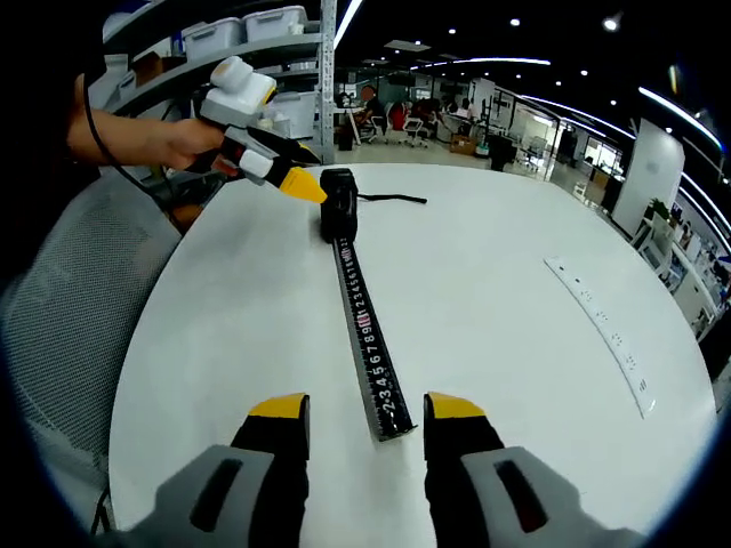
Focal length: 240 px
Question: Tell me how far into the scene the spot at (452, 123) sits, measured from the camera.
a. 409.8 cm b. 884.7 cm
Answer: a

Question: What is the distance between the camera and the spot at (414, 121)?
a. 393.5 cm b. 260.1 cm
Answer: a

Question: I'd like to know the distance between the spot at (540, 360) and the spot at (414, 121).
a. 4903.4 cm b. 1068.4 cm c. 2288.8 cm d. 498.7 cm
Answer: d

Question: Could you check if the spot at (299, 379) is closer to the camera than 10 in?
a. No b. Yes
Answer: b

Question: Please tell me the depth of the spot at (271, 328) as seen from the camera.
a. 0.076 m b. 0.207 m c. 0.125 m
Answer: b

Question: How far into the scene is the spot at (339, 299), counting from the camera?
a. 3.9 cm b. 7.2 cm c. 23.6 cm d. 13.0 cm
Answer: c

